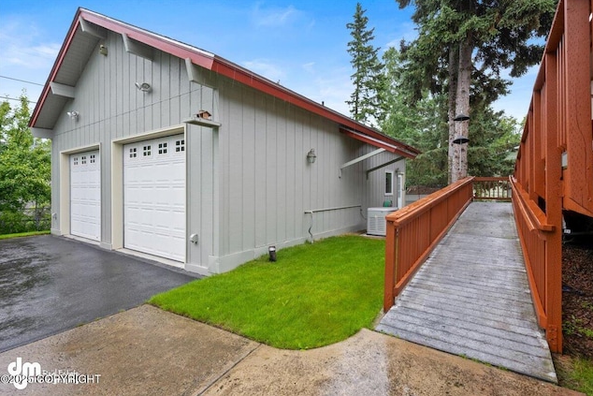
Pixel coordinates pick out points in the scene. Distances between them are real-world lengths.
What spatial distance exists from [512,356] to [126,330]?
3730mm

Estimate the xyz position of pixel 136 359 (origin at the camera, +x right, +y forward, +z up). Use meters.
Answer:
(-1.43, 2.57, -1.44)

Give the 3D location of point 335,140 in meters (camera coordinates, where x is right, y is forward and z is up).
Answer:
(1.13, 8.32, 1.66)

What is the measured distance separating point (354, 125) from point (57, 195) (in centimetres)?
973

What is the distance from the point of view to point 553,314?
2.49 meters

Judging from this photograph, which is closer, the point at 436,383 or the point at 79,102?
the point at 436,383

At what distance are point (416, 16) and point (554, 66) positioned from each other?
474 inches

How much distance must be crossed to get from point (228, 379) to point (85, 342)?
5.54 feet

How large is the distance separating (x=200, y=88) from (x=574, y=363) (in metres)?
5.85

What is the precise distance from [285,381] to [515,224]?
21.2 ft

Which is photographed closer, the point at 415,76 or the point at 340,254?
the point at 340,254

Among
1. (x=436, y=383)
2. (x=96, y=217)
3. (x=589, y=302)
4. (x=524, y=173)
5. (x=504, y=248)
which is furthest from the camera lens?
(x=96, y=217)

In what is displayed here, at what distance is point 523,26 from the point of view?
8528mm

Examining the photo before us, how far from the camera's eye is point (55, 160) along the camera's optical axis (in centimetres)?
938

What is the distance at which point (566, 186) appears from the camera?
1.97m

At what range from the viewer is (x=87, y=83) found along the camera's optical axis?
25.6ft

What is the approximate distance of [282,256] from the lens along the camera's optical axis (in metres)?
5.95

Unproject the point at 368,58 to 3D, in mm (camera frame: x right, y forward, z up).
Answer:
(5872, 23455, 11420)

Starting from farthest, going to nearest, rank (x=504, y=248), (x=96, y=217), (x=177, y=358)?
1. (x=96, y=217)
2. (x=504, y=248)
3. (x=177, y=358)

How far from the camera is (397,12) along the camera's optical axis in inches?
537

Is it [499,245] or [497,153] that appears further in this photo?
[497,153]

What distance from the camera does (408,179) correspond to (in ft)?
68.8

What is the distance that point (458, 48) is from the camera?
10.2 metres
